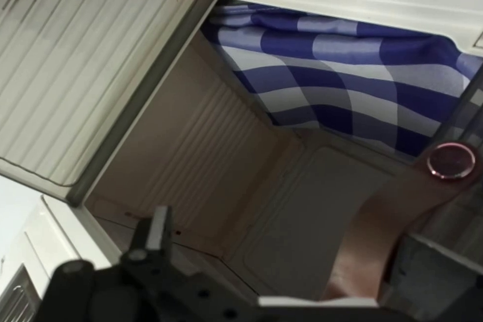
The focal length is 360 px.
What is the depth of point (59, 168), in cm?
26.8
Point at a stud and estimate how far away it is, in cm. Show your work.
Position in the image: (451, 161)
Edges: (451, 142), (451, 181)
Size in pixels = 181 - 142 = 39 px
Real size: about 1.6 cm
Distance from the camera = focal length * real size / size in pixels = 360 * 1.6 / 39 = 14.8 cm
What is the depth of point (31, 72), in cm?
24.1
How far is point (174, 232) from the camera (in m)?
0.430
